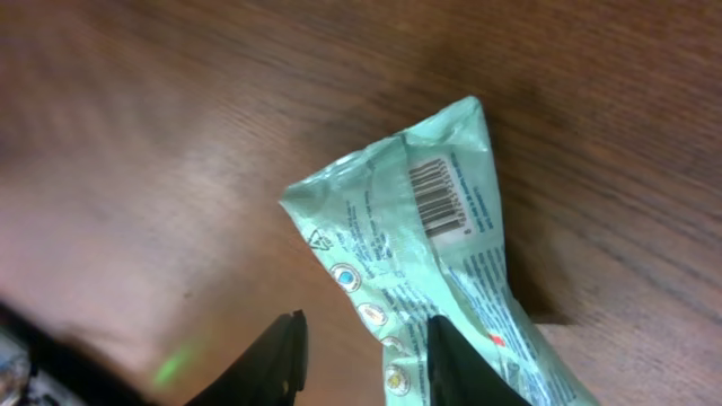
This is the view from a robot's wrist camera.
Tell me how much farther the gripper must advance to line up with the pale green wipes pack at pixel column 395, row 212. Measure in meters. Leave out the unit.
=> 0.030
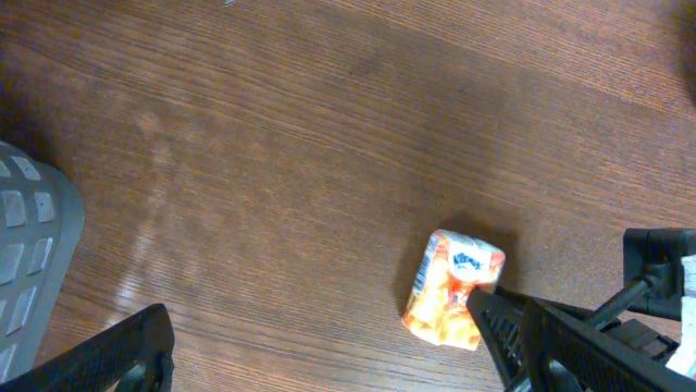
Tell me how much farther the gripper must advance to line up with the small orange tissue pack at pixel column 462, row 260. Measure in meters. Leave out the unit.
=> 0.133
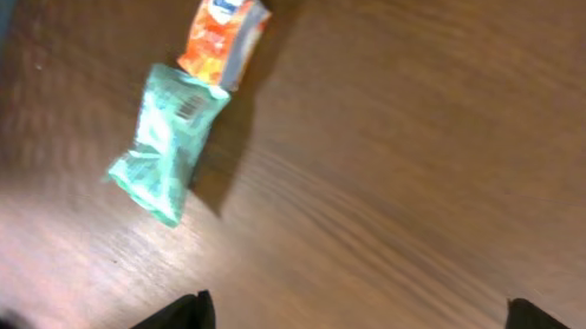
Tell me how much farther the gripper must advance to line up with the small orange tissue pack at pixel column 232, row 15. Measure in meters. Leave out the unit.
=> 0.250
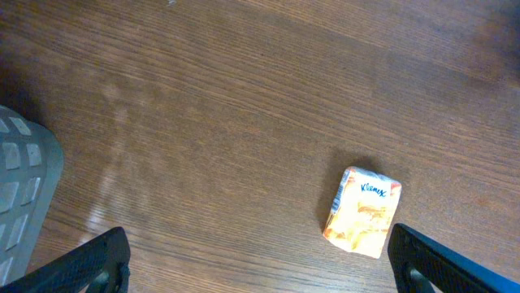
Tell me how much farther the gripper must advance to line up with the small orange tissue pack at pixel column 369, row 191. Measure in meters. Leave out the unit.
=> 0.133
